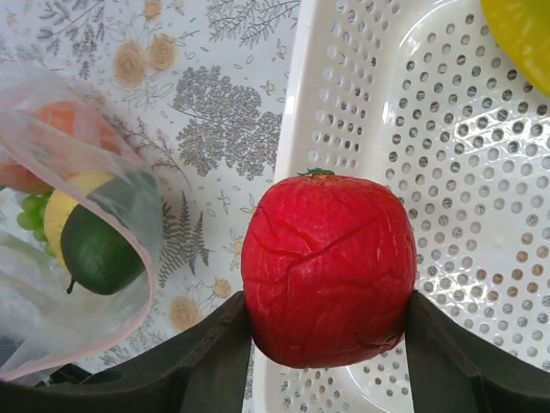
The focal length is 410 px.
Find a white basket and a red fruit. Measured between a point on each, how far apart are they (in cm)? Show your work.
White basket: pixel (534, 197), depth ≈ 25.4 cm
Red fruit: pixel (330, 258), depth ≈ 11.9 cm
Offset across the image ≈ 13.1 cm
Depth offset = 25.4 − 11.9 = 13.5 cm
Distance = √(offset across the image² + depth offset²) = √(13.1² + 13.5²) = 18.8 cm
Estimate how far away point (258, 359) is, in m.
0.255
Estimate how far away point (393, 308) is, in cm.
12.9
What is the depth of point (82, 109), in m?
0.366
